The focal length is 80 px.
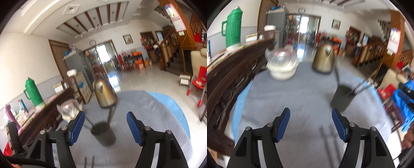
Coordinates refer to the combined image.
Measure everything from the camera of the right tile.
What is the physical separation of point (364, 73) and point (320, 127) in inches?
109.01

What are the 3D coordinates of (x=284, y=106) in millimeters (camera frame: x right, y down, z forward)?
(-100, 71, 291)

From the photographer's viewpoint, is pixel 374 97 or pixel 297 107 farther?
pixel 374 97

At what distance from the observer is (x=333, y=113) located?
104 millimetres

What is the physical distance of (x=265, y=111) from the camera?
0.256 m

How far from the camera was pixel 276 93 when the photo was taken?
33.7cm

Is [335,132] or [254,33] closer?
[335,132]

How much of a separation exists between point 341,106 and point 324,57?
0.323 metres

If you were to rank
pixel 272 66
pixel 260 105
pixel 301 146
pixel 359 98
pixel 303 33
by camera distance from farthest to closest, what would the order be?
pixel 303 33
pixel 359 98
pixel 272 66
pixel 260 105
pixel 301 146

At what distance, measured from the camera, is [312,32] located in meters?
3.637

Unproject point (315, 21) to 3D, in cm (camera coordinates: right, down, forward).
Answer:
(26.6, -364.0, 317.5)

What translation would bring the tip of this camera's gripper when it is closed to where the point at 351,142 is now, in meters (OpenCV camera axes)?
(0.035, 0.010, -0.082)

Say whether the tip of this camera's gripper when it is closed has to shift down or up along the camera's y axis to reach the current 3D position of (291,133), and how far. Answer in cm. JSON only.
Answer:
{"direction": "down", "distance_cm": 10.6}

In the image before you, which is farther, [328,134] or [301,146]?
[328,134]

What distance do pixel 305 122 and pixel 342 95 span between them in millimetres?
154

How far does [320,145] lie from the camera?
0.645 ft

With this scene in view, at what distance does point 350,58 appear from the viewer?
3836 millimetres

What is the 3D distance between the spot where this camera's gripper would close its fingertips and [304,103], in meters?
0.193

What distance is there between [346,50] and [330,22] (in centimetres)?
190.6

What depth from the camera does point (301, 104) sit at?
31.3cm

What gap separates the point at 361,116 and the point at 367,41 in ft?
19.684

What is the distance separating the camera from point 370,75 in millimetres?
2027

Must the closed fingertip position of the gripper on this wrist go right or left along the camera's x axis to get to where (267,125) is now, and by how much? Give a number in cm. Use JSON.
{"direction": "left", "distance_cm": 4.5}

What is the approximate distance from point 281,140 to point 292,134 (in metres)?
0.039

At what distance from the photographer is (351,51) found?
3799mm

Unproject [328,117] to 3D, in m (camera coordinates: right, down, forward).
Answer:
(0.071, 0.111, 0.282)

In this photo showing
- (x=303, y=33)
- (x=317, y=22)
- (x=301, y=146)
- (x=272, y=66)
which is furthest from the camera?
(x=303, y=33)
